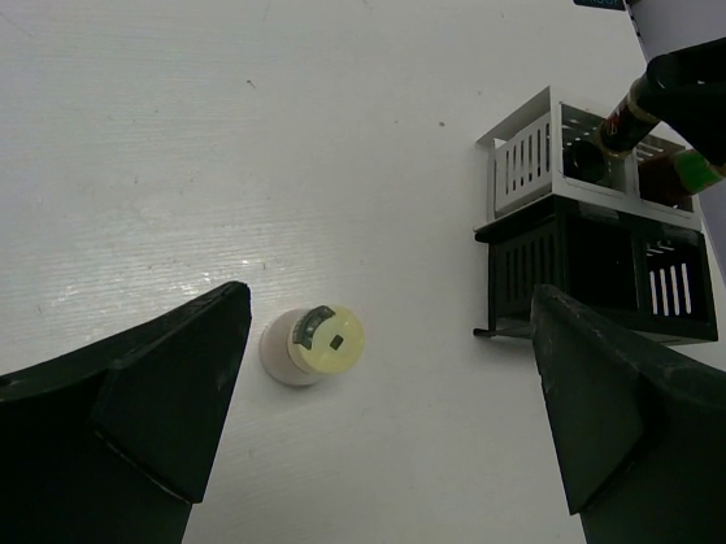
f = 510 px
Of the rack near (572, 265) and the cream bottle near (316, 344), the fingers are closer to the cream bottle.
